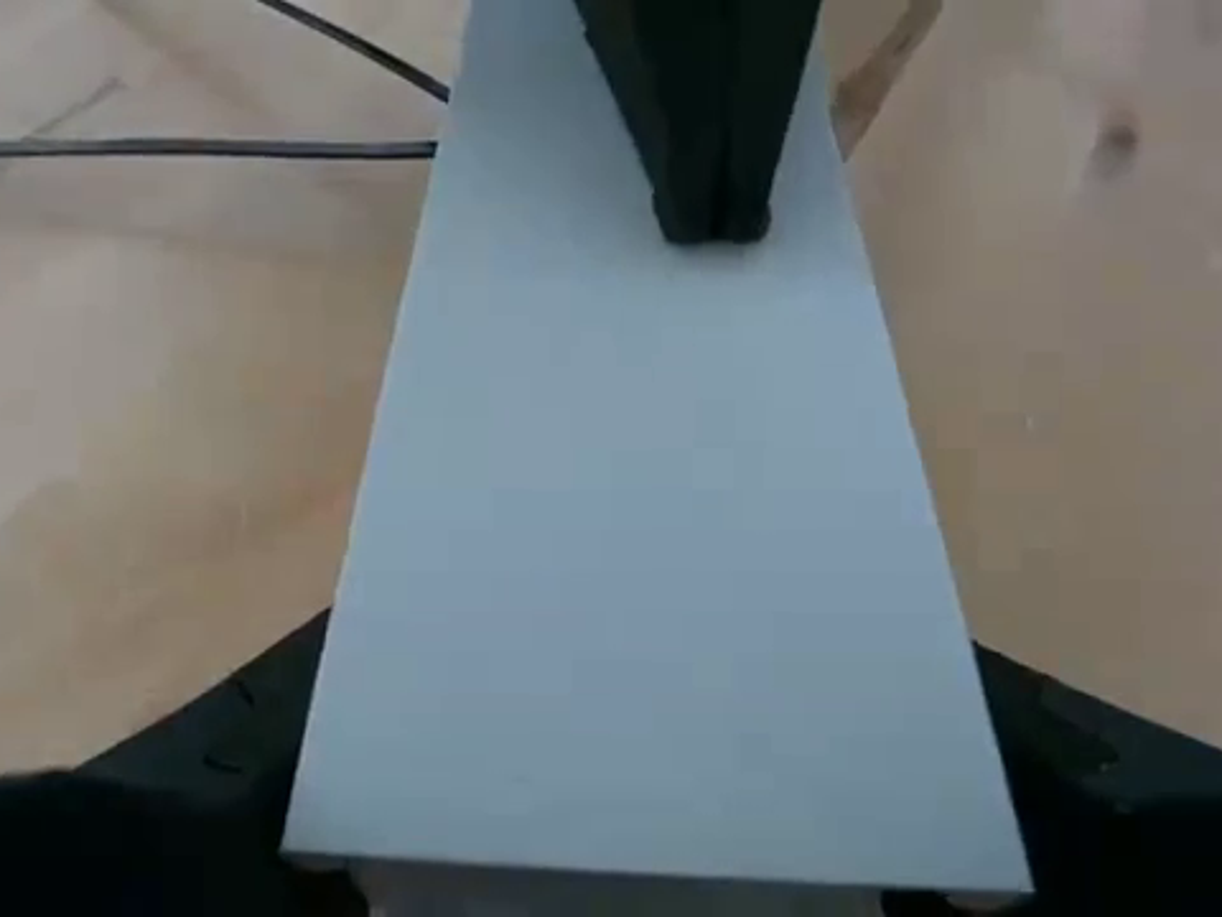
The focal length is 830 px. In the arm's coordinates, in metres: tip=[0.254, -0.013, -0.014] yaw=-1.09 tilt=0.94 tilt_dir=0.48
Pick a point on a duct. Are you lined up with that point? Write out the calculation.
Duct: at (645, 536)
Spot straight below the gripper: (612, 609)
Gap right in the image ≈ 0.001 m
Gap up in the image ≈ -0.007 m (measured in the arm's xy plane; from this camera angle, the point appears above the landing spot)
Image right, in the arm's axes = (cos(yaw), sin(yaw)) = (cos(-1.09), sin(-1.09)) = (0.462, -0.887)
Image up, in the arm's axes = (-sin(yaw), cos(yaw)) = (0.887, 0.462)
Move = gap right · image right + gap up · image up = 0.001 · (0.462, -0.887) + (-0.007) · (0.887, 0.462) = (-0.006, -0.004) m
New position = tip + move = (0.254, -0.013) + (-0.006, -0.004) = (0.248, -0.017) m
Distance to move = √((-0.006)² + (-0.004)²) = 0.007 m
Lined up (within 0.02 m)? 0.007 < 0.02, so yes
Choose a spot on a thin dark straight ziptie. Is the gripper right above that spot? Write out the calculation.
Thin dark straight ziptie: at (72, 151)
Spot straight below the gripper: (612, 609)
Gap right in the image ≈ -0.114 m
Gap up in the image ≈ 0.117 m
Image right, in the arm's axes = (cos(yaw), sin(yaw)) = (cos(-1.09), sin(-1.09)) = (0.462, -0.887)
Image up, in the arm's axes = (-sin(yaw), cos(yaw)) = (0.887, 0.462)
Move = gap right · image right + gap up · image up = -0.114 · (0.462, -0.887) + 0.117 · (0.887, 0.462) = (0.051, 0.155) m
New position = tip + move = (0.254, -0.013) + (0.051, 0.155) = (0.305, 0.142) m
Distance to move = √(0.051² + 0.155²) = 0.163 m
Lined up (within 0.02 m)? 0.163 ≥ 0.02, so no
